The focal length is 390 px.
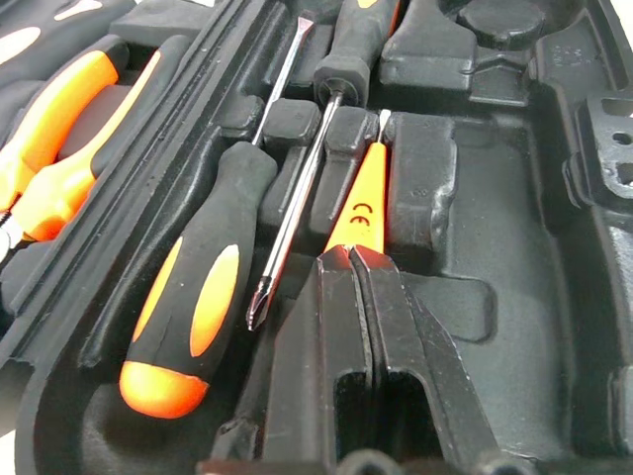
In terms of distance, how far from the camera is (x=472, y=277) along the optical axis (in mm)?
114

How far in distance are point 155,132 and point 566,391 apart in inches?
5.40

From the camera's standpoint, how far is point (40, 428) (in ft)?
0.27

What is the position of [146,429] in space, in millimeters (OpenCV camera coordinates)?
(-41, 46, 94)

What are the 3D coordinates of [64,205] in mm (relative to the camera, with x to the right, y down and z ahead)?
(-76, -12, 118)

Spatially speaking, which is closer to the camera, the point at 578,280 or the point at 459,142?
the point at 578,280

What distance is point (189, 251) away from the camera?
0.10 meters

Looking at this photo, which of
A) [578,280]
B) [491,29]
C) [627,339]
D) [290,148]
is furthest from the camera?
[491,29]

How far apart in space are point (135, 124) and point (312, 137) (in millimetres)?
60

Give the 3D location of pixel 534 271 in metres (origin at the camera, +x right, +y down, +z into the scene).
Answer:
(0.065, 0.008, 0.114)

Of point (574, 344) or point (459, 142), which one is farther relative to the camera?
point (459, 142)

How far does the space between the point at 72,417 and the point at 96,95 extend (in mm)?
118

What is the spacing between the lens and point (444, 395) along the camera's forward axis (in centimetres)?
6.2

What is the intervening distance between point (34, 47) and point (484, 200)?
0.18 meters

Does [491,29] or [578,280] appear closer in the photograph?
[578,280]

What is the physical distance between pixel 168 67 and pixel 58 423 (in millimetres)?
121

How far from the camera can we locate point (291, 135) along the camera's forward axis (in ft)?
0.42

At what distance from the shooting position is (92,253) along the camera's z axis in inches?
4.07

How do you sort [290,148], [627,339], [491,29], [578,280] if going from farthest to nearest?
[491,29], [290,148], [578,280], [627,339]

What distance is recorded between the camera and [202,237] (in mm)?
107

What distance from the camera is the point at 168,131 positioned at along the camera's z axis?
12.5cm

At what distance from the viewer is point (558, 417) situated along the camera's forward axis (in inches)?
3.70

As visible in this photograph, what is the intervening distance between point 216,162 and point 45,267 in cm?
5.8
